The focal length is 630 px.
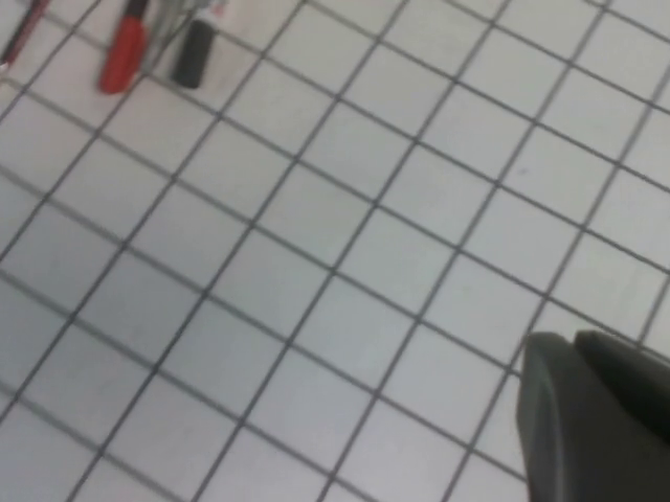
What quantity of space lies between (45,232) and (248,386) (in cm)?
12.7

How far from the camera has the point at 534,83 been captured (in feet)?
1.12

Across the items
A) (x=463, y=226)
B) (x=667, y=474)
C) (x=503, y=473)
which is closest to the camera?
(x=667, y=474)

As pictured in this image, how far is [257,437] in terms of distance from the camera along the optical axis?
28.9 cm

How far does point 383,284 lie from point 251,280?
0.07 meters

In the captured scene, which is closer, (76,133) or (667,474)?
(667,474)

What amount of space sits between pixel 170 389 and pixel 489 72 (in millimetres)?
233

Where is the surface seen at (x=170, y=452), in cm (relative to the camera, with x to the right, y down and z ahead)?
(-7.0, 8.8, 28.7)

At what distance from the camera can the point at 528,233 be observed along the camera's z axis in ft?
1.04

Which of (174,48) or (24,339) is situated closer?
(24,339)

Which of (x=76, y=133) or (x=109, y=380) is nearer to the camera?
(x=109, y=380)

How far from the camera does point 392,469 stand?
28.5 cm

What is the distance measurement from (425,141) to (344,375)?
130 mm

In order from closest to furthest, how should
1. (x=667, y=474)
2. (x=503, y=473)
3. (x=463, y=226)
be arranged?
(x=667, y=474) → (x=503, y=473) → (x=463, y=226)

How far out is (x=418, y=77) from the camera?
34.3 cm

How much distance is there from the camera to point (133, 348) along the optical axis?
299 mm

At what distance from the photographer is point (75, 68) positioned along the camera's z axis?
342 mm

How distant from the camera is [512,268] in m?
0.31

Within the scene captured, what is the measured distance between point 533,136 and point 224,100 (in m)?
0.16

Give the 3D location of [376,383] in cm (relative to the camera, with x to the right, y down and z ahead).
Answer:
(2.3, 5.9, 29.6)

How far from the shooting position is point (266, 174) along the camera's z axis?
12.80 inches

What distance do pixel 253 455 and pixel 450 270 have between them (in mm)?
128

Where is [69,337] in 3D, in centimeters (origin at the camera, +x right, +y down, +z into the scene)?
(-12.1, 3.8, 30.1)
